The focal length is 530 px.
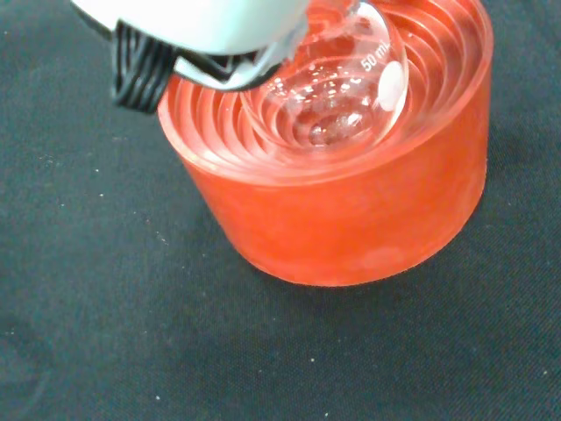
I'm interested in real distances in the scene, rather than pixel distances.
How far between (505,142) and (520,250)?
0.043m

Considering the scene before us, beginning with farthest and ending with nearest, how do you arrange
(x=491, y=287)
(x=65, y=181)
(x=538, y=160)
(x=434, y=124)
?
(x=65, y=181) > (x=538, y=160) > (x=491, y=287) > (x=434, y=124)

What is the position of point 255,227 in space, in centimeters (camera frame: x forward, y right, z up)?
(14.6, -0.8, -0.4)

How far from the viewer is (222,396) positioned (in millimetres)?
149

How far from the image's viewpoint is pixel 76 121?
0.801 ft

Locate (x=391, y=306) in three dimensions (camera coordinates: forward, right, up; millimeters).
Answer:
(153, 31, -27)

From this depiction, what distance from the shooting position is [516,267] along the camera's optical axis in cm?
15.2

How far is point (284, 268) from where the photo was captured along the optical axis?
0.160m

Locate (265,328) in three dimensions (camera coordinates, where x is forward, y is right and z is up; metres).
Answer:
(0.159, -0.005, -0.035)

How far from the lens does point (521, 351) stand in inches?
5.43

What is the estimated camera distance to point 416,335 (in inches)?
5.77

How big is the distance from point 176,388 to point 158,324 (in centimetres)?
2.3

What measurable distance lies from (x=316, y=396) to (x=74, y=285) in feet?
0.310

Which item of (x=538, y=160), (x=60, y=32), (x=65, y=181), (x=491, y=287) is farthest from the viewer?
(x=60, y=32)

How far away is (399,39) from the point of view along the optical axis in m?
0.144

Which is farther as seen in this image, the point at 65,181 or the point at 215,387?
the point at 65,181

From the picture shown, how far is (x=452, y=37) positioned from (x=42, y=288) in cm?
15.6

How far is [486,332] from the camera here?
0.143 metres

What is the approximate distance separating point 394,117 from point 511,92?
0.240 feet

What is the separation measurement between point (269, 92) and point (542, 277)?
0.298ft

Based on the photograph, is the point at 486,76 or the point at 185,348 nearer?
the point at 486,76

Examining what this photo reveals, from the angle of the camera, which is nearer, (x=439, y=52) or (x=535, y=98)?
(x=439, y=52)

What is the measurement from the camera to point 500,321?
0.144 m
